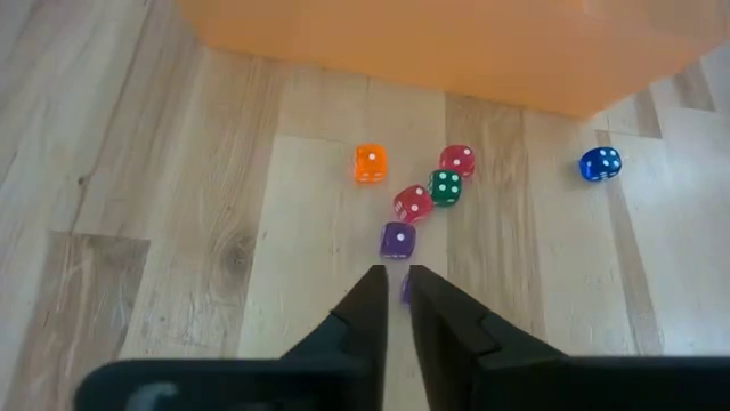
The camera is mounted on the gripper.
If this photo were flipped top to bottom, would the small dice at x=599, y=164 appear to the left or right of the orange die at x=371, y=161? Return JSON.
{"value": "right"}
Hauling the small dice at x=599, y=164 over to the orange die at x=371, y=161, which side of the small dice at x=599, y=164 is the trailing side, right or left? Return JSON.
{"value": "right"}
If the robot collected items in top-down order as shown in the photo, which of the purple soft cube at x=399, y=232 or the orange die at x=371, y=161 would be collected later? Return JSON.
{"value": "the purple soft cube"}
